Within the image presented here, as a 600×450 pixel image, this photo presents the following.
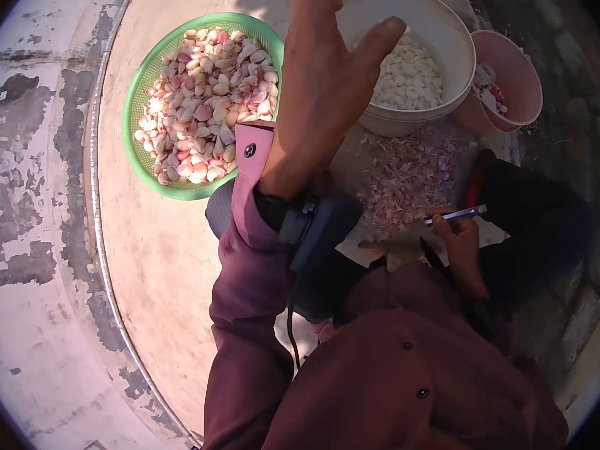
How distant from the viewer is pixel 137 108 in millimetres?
364

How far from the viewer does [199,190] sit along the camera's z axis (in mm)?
360

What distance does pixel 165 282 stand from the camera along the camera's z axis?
111.3 cm

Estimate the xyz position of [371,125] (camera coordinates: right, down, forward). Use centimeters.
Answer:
(21.5, -29.7, 61.9)

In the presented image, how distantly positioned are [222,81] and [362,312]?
1.510 feet

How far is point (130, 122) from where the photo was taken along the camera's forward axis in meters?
0.358

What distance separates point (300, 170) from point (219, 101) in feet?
0.940

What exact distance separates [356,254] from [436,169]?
14.43 inches

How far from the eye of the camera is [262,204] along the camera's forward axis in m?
0.162

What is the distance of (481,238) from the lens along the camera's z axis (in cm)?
58.5

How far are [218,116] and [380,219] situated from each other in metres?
0.540

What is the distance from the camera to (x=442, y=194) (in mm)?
594

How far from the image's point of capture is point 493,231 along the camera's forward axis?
0.550 metres

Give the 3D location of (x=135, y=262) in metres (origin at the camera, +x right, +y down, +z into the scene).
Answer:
(-1.054, 0.255, 1.191)

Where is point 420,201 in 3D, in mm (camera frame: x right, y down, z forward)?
(349, -65, 603)

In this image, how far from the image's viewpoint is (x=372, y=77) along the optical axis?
119 millimetres

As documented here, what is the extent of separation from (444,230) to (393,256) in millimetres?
413
